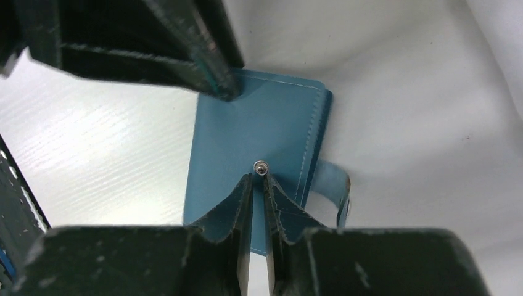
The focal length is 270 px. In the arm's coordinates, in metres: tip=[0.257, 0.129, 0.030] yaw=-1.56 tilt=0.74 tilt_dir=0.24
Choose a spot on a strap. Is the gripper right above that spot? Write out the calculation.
Strap: at (331, 181)
Going straight down, the gripper lands at: (258, 177)
Gap right in the image ≈ 0.042 m
Gap up in the image ≈ -0.005 m
Image right, in the arm's axes = (cos(yaw), sin(yaw)) = (cos(-1.56), sin(-1.56)) = (0.011, -1.000)
Image up, in the arm's axes = (-sin(yaw), cos(yaw)) = (1.000, 0.011)
Move = gap right · image right + gap up · image up = 0.042 · (0.011, -1.000) + (-0.005) · (1.000, 0.011) = (-0.005, -0.042) m
Target = tip + move = (0.257, 0.129) + (-0.005, -0.042) = (0.252, 0.087) m
Distance to move = √((-0.005)² + (-0.042)²) = 0.042 m
Lined up (within 0.02 m)? 0.042 ≥ 0.02, so no
